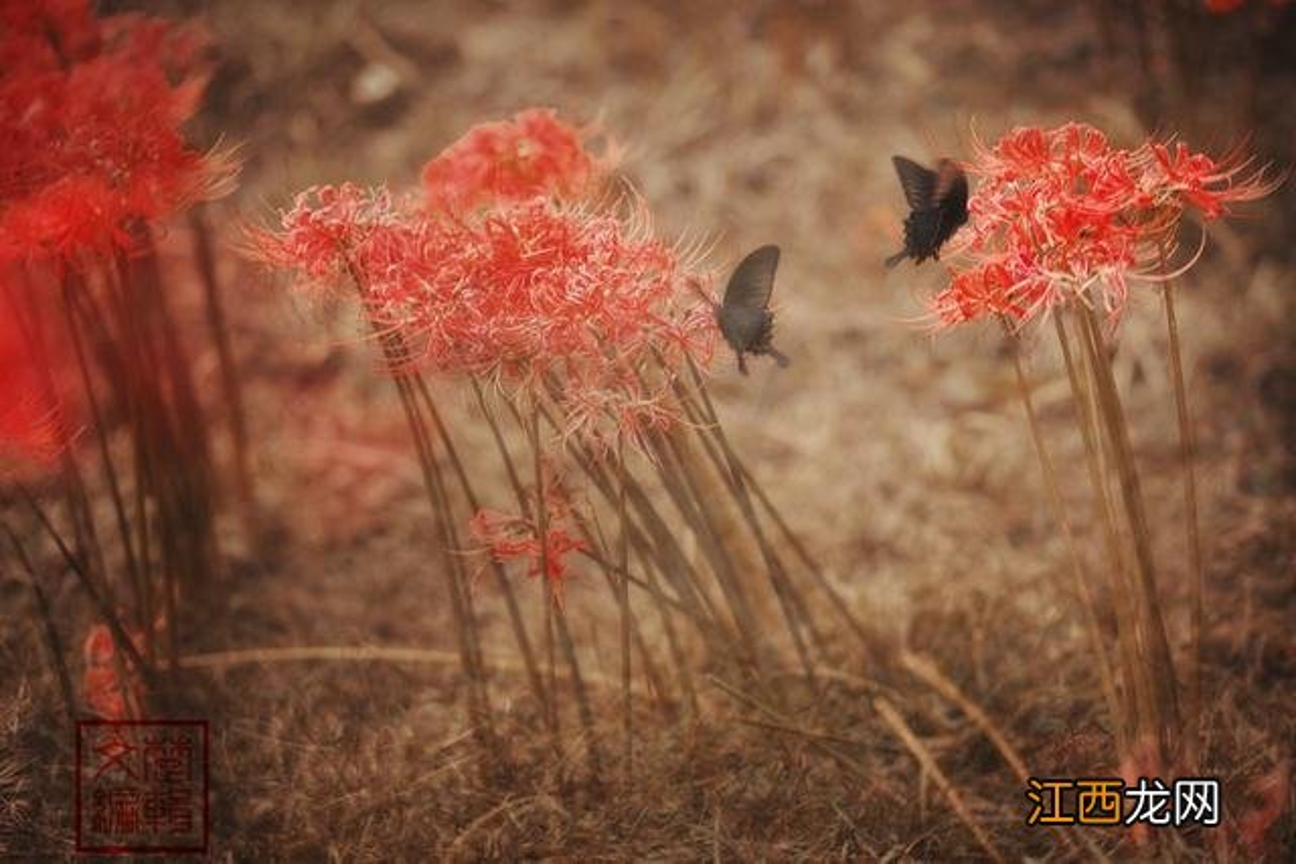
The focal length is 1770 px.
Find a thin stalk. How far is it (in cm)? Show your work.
Location: (1189, 527)
Opposite edges: (1161, 251), (1193, 765)
Size in the image = √((1193 − 1161)² + (765 − 251)²) = 515 px
True size ≈ 36.9 cm
Distance from the camera = focal length × true size / size in the image = 1770 × 36.9 / 515 = 126.8 cm
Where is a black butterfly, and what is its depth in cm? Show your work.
Location: (750, 308)
Opposite edges: (746, 373), (754, 251)
Size in the image = √((754 − 746)² + (373 − 251)²) = 122 px
True size ≈ 8.4 cm
Distance from the camera = focal length × true size / size in the image = 1770 × 8.4 / 122 = 121.9 cm
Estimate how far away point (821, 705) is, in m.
1.401
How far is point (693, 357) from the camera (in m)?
1.253
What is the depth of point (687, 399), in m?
1.265
